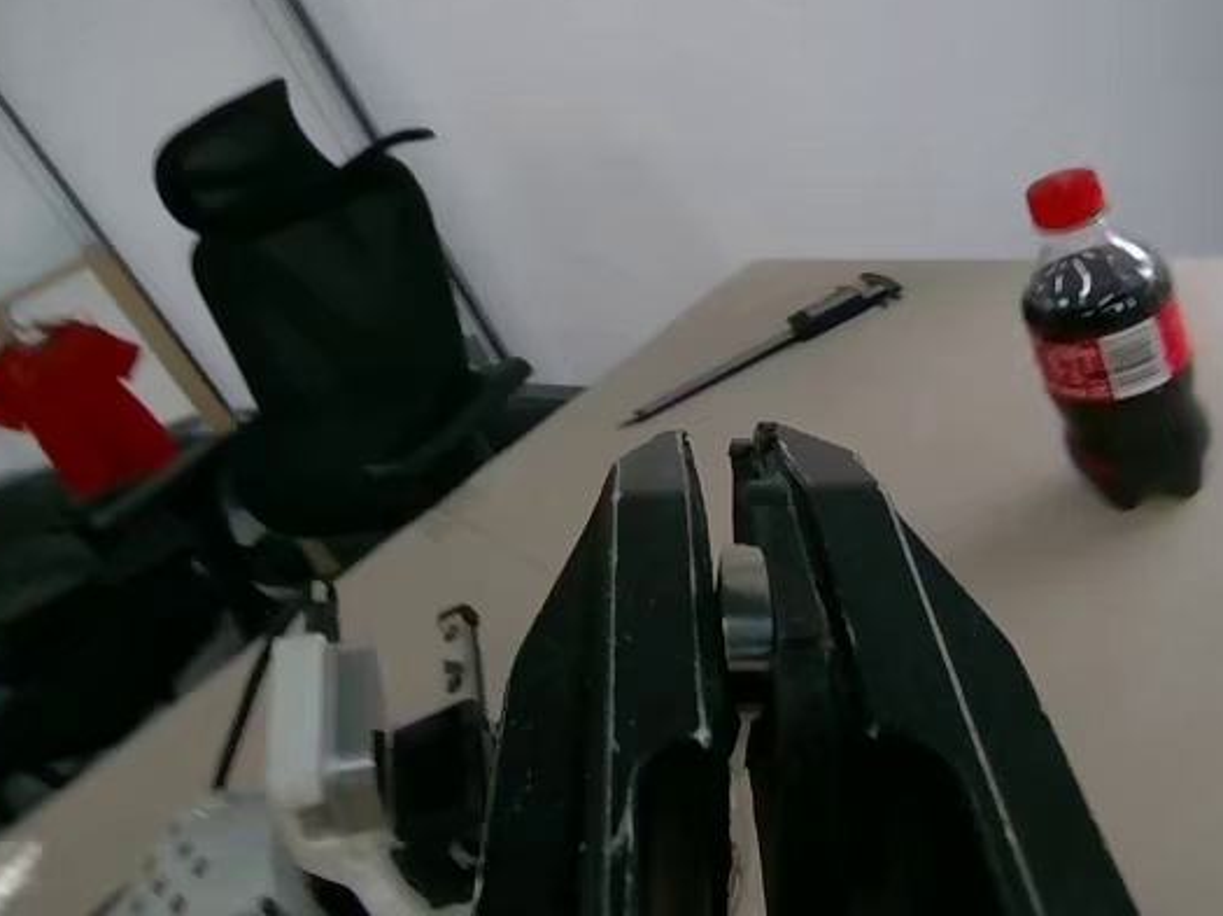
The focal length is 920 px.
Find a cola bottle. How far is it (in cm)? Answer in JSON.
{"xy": [1100, 308], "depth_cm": 35.9}
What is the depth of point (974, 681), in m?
0.062
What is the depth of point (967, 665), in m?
0.063
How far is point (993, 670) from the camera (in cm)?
6.3
